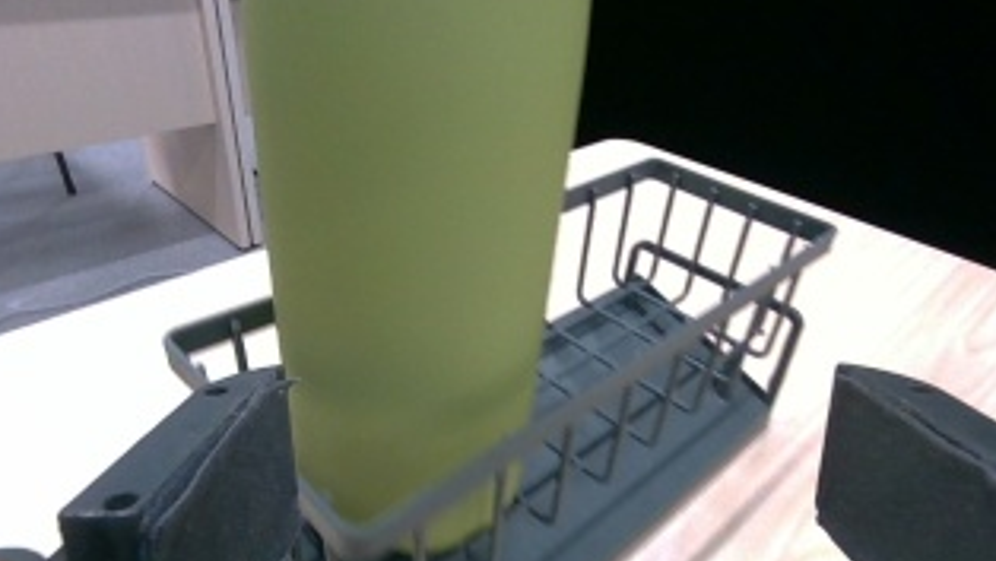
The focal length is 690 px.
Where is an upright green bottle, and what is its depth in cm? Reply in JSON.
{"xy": [413, 242], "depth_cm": 13.7}
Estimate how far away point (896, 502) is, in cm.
7.9
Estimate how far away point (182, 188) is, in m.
1.919
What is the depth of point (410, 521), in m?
0.145
